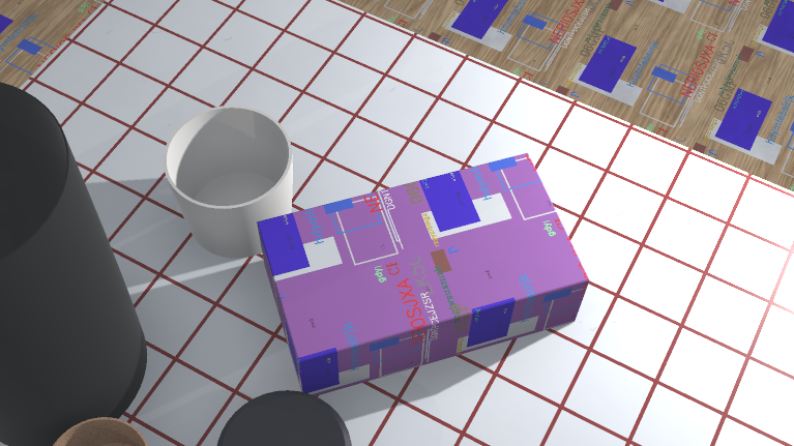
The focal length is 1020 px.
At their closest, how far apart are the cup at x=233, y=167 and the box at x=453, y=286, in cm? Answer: 0.6 centimetres
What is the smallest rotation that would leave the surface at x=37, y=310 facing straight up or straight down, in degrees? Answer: 90°
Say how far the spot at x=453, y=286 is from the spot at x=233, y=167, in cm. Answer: 21.3 centimetres
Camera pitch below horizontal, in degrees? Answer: 57°
